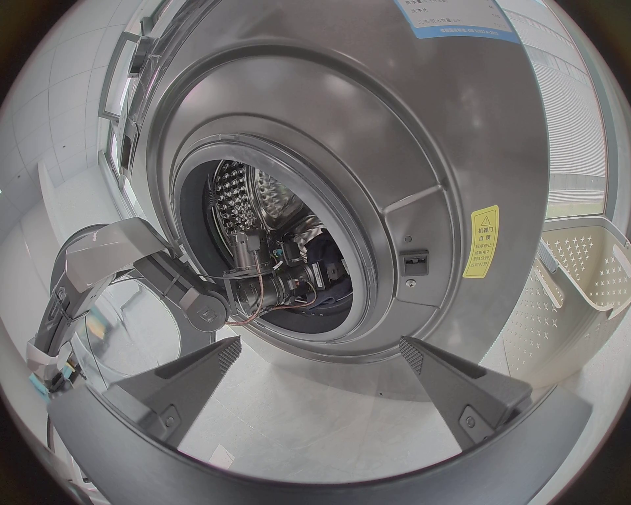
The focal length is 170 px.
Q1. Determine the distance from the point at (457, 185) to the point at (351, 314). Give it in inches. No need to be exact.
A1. 6 inches.

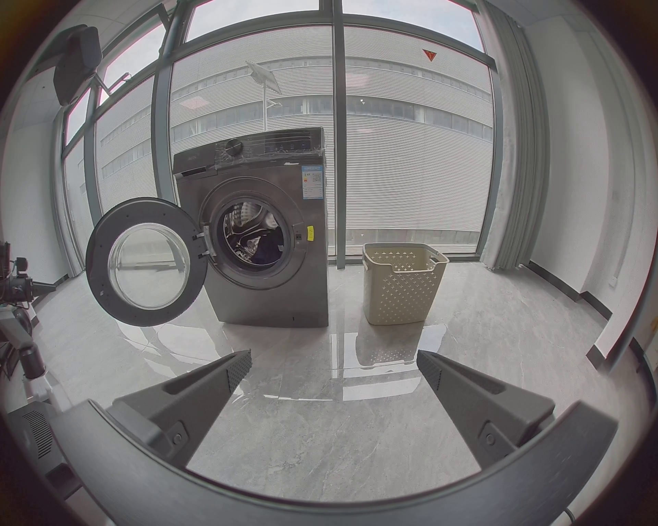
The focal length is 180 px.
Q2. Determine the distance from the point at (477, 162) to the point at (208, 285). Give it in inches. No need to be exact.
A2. 85 inches.

